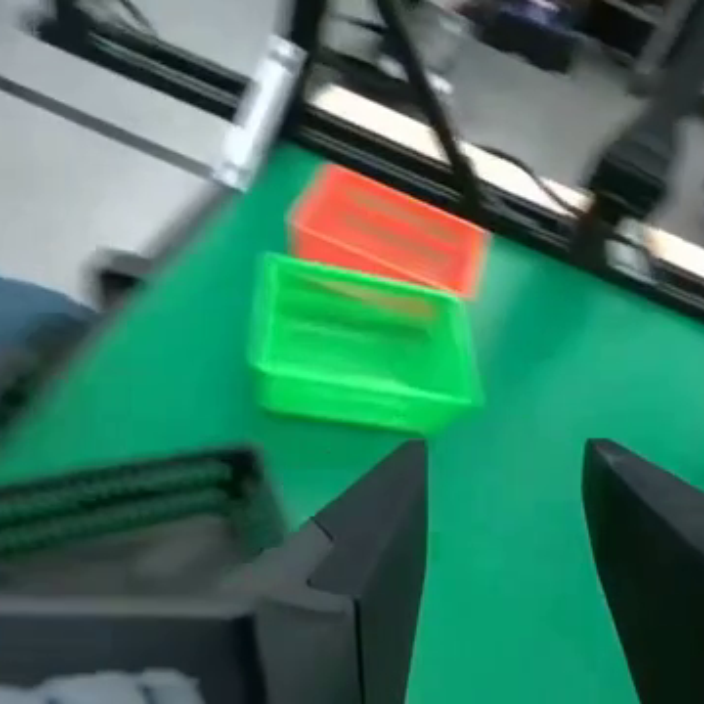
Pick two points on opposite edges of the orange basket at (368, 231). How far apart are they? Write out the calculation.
Real size ≈ 16.7 cm
Edges: (298, 207), (486, 252)
Apparent size = √((486 − 298)² + (252 − 207)²) = 193 px
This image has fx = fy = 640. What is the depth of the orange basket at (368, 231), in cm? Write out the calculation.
Depth = focal length × real size / apparent size = 640 × 16.7 / 193 = 55.4 cm
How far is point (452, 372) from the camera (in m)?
0.470
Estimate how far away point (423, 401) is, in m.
0.435
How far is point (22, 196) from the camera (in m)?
1.693
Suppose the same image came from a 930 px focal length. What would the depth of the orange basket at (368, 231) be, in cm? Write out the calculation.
Depth = focal length × real size / apparent size = 930 × 16.7 / 193 = 80.5 cm
